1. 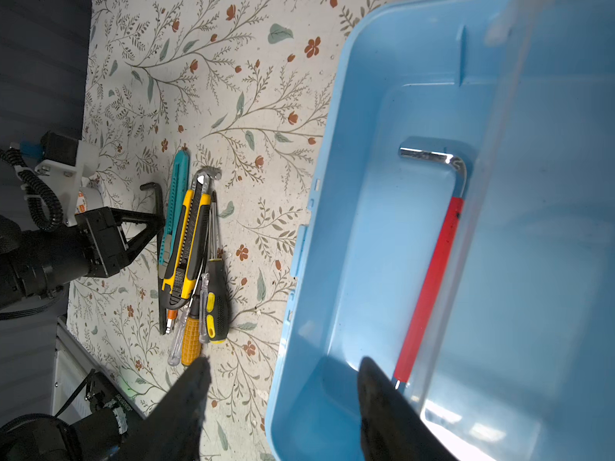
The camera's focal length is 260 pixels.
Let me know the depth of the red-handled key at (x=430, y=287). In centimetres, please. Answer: 18.8
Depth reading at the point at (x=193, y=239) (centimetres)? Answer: 29.5
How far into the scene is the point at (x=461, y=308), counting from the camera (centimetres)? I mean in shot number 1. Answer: 18.6
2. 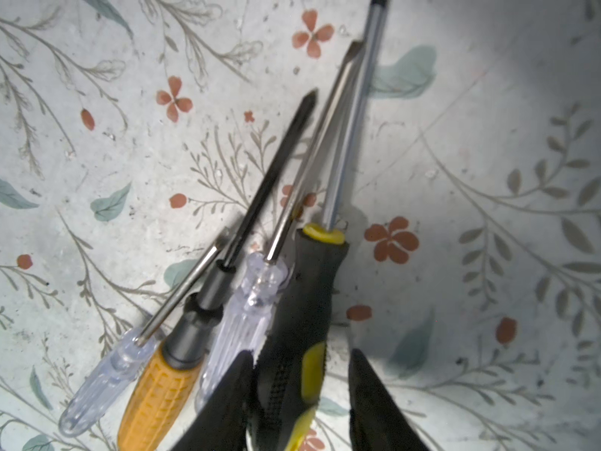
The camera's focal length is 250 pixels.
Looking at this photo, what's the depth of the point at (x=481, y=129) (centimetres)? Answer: 7.5
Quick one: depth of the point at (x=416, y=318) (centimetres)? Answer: 9.3
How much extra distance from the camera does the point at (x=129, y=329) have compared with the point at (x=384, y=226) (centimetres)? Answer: 3.8
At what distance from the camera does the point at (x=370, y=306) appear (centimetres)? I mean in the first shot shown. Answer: 21.3
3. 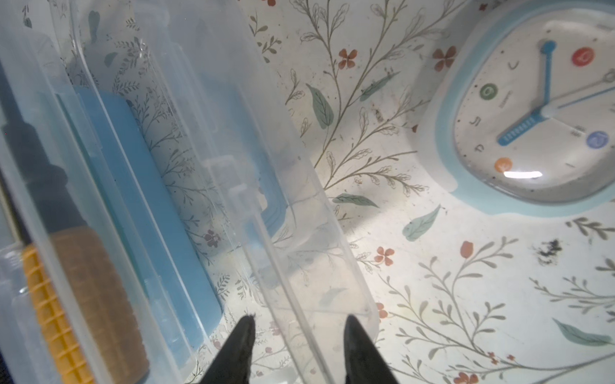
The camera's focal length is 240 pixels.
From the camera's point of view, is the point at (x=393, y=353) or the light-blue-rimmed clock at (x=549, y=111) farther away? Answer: point at (x=393, y=353)
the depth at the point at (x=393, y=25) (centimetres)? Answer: 16.5
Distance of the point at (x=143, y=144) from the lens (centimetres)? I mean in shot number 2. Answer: 10.2
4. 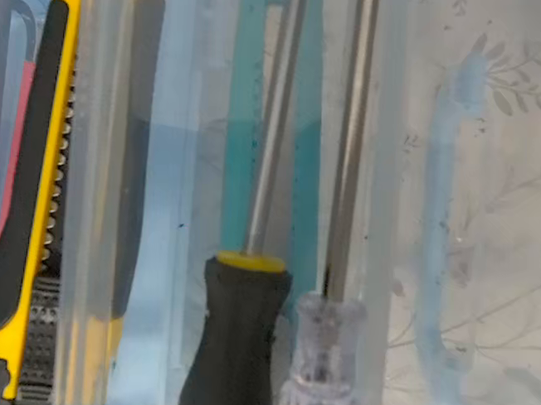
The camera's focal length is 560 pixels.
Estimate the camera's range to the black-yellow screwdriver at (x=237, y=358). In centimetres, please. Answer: 11.5
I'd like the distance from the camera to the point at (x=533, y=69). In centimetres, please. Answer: 25.9
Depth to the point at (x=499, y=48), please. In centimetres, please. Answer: 25.8
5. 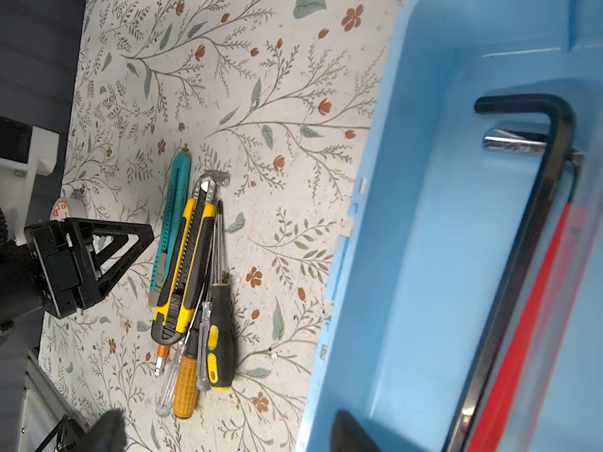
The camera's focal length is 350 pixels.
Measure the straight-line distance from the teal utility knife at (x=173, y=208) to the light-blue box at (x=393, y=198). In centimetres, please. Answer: 23.8
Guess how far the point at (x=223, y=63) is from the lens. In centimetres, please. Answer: 34.2
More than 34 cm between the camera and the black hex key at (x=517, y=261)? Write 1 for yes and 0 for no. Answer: 0
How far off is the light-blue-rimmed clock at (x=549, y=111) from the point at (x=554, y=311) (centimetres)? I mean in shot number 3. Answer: 12.3
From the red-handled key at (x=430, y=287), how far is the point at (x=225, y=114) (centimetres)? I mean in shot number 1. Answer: 26.2
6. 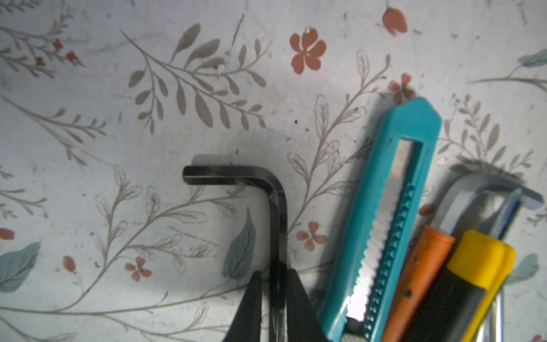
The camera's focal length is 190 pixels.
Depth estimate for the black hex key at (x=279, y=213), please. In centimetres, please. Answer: 9.1
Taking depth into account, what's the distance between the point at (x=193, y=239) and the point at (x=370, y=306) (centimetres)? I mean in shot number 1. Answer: 20.8
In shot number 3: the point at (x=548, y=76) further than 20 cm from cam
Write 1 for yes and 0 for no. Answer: 0
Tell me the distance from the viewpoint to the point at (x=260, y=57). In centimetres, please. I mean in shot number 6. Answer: 8.3
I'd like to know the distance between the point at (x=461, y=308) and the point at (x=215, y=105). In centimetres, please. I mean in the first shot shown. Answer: 30.5
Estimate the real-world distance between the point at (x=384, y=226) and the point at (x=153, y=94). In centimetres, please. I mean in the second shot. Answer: 9.8
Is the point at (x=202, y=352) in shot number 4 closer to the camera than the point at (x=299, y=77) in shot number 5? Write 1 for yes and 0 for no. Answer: 1
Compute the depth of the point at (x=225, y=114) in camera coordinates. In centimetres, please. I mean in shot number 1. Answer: 29.0
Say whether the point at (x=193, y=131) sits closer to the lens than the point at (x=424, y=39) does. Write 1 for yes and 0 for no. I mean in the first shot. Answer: 0
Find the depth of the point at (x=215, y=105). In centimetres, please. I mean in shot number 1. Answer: 29.7
